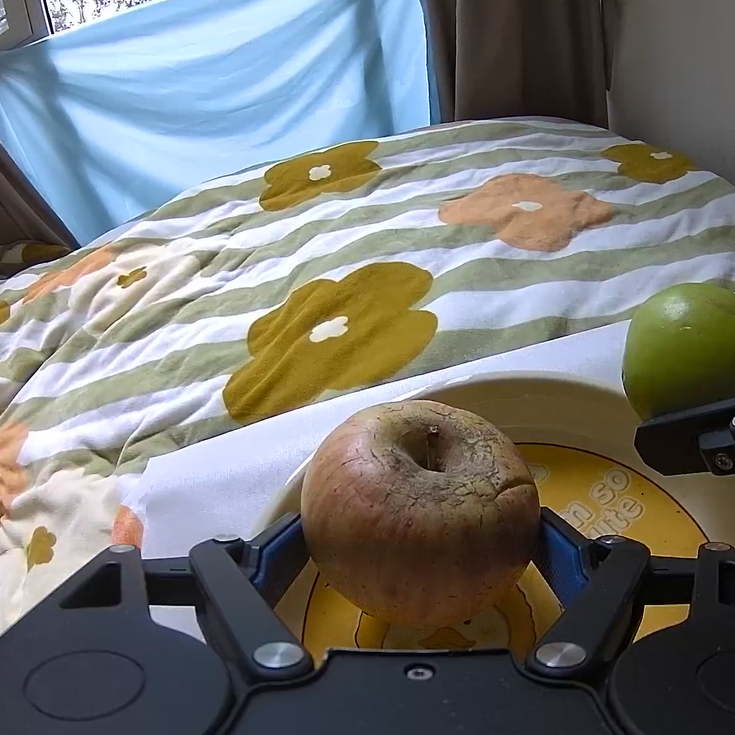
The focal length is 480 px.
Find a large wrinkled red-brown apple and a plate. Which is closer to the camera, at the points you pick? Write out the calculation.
Large wrinkled red-brown apple: at (419, 503), depth ≈ 11.7 cm
Plate: at (572, 425), depth ≈ 19.3 cm
Depths: 11.7 < 19.3
Closer: large wrinkled red-brown apple
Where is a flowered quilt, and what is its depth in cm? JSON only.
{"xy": [291, 284], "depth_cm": 67.1}
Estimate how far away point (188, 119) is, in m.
1.05
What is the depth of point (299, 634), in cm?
15.6
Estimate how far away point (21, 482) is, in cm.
48.1
